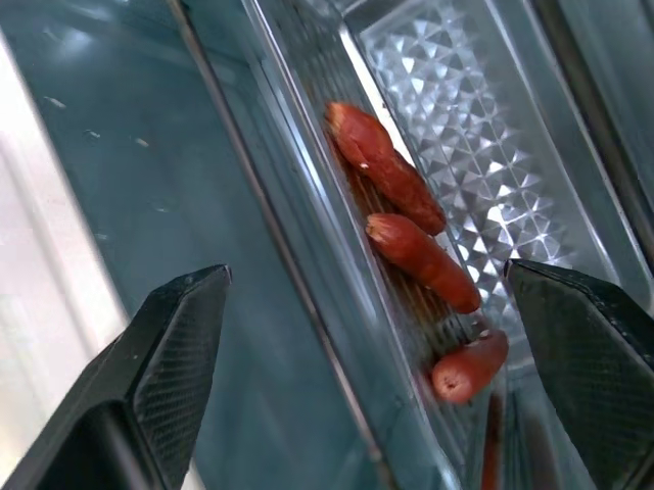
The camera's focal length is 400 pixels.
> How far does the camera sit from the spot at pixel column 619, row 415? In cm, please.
6.2
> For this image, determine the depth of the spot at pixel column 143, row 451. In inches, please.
2.4
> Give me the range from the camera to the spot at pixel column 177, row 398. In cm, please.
6.7
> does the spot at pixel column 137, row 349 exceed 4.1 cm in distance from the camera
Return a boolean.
True
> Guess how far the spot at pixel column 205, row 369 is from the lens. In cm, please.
8.2
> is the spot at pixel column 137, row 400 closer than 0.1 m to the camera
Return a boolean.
True
